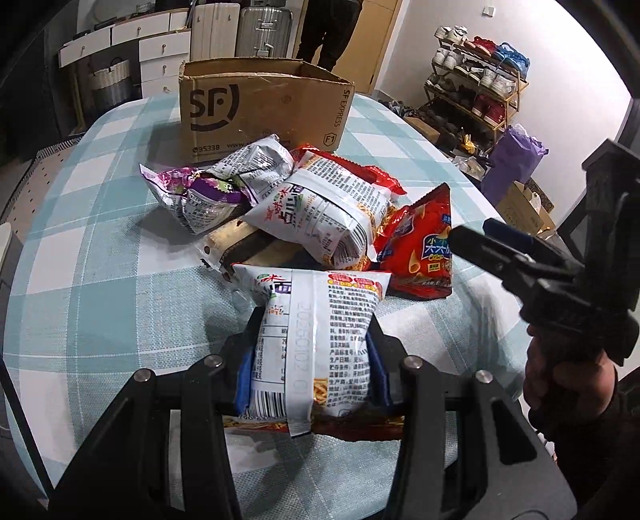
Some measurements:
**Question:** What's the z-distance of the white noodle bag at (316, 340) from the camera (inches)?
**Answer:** about 3.4 inches

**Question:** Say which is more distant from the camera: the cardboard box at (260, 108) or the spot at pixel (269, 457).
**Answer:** the cardboard box at (260, 108)

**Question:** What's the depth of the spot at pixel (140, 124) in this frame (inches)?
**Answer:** about 13.8 inches

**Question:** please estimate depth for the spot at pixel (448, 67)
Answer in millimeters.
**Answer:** about 1296 millimeters

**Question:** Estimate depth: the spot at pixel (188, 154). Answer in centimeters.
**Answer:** about 26.9 centimeters

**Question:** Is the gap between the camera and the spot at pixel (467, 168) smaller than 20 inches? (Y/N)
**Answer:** N

